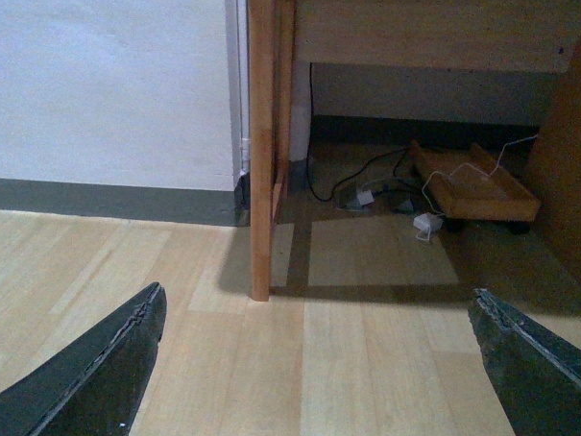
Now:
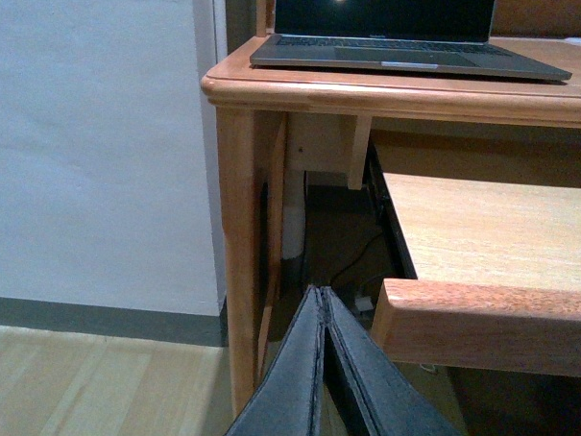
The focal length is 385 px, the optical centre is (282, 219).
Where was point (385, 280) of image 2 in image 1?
moved
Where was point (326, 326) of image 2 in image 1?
on the gripper
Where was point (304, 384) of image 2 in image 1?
on the gripper
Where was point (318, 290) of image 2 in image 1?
on the gripper
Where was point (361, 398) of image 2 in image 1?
on the gripper
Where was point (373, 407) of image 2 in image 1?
on the gripper
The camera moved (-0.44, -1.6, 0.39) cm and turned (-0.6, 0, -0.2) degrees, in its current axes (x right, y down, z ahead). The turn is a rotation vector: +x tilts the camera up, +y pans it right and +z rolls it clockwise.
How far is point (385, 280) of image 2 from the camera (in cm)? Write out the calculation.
Match in image 1: it moved, so can't triangulate
Depth ≈ 20.3 cm
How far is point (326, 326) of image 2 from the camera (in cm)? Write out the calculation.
Match in image 1: it moves with the camera, so can't triangulate
Depth ≈ 8.3 cm
